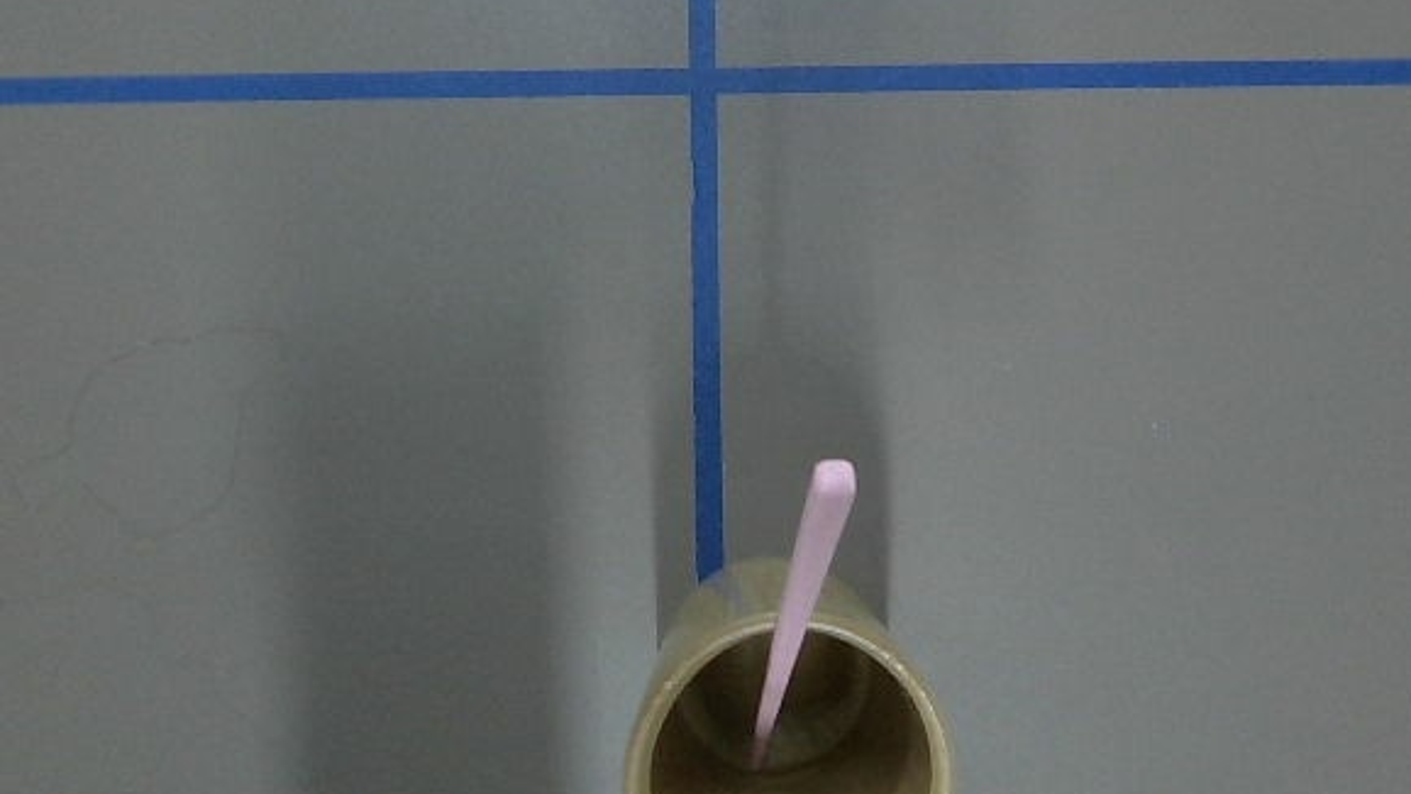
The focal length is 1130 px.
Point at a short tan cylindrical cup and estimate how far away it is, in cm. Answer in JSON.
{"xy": [870, 714], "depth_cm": 38.3}
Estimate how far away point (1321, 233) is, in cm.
42.5
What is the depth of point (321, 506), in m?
0.405
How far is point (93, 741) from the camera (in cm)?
39.5
